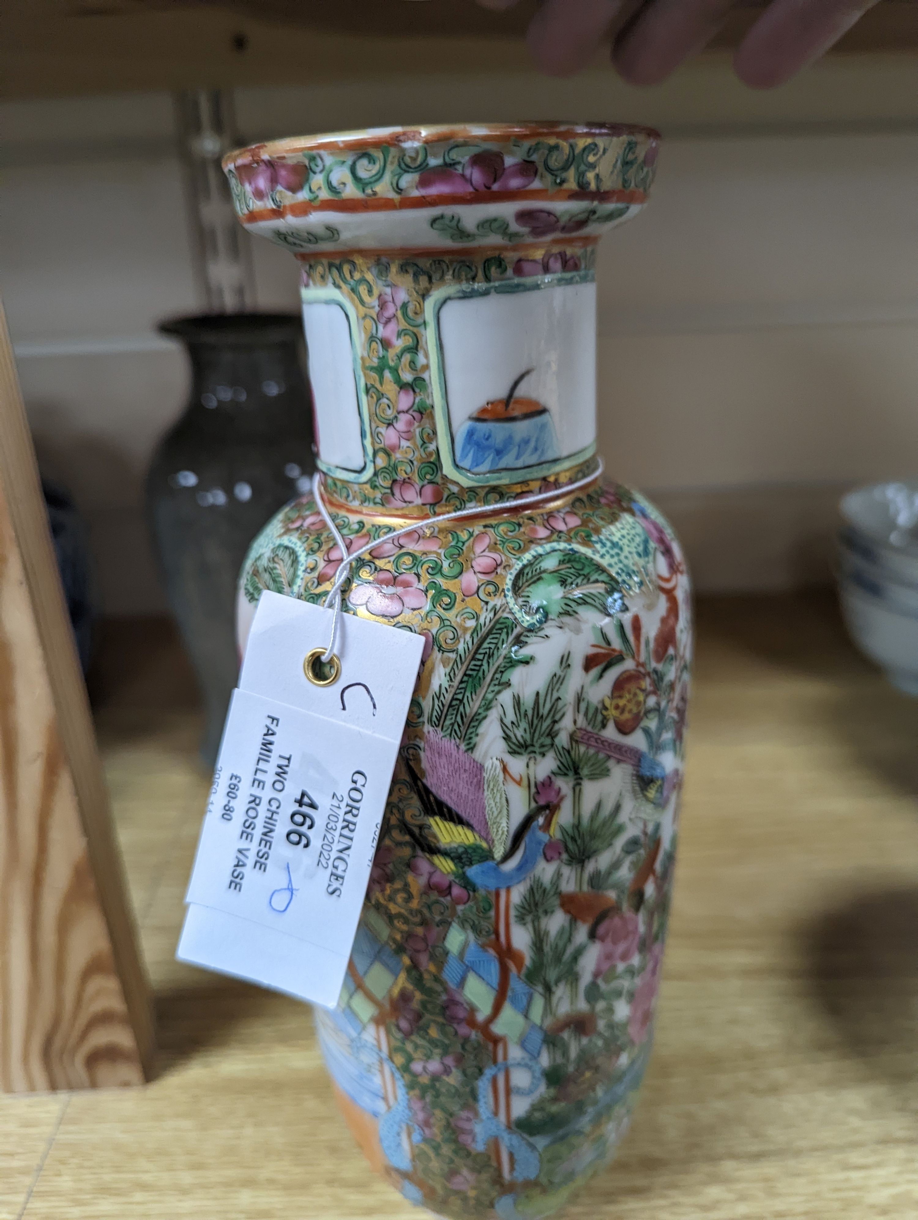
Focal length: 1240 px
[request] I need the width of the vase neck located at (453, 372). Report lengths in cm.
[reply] About 7.2 cm
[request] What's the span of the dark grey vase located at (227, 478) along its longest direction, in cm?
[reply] About 18.7 cm
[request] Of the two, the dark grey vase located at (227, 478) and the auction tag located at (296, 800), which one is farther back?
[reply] The dark grey vase
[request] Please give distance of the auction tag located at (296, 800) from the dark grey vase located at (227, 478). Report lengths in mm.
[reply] About 217 mm
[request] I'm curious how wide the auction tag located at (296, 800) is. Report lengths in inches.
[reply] About 1.7 in
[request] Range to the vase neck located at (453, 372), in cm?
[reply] About 30.7 cm
